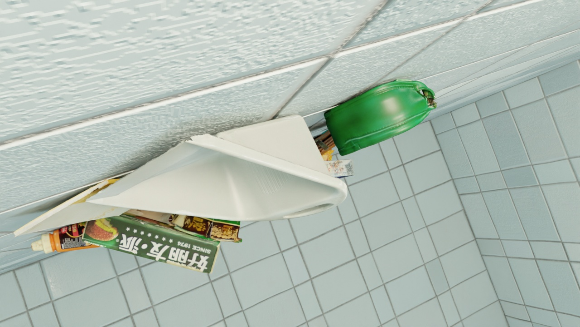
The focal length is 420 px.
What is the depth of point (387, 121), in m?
0.539
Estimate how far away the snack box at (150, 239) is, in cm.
80.0
